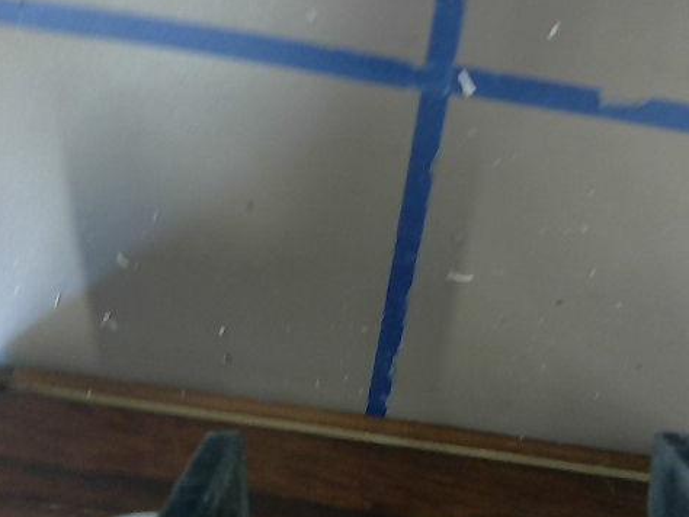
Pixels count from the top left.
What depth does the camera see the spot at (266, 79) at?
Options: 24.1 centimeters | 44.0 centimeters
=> 24.1 centimeters
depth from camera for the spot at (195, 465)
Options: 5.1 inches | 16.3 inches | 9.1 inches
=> 5.1 inches
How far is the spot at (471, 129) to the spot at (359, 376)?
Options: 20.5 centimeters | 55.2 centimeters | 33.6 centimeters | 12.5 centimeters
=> 12.5 centimeters
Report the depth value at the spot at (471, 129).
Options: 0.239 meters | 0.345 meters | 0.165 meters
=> 0.239 meters
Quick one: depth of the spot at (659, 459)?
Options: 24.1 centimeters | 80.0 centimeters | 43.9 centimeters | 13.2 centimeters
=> 13.2 centimeters
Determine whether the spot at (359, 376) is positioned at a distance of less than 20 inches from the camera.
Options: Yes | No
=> Yes
